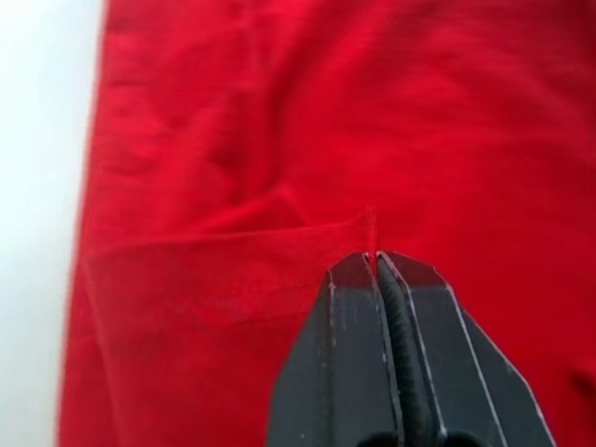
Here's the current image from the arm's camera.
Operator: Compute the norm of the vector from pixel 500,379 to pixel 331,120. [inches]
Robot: 5.0
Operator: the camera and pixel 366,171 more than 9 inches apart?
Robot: no
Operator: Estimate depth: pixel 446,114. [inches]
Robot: 7.0
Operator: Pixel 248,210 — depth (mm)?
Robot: 149
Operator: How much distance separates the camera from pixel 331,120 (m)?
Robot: 0.176
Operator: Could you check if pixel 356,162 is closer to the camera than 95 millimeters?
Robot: no
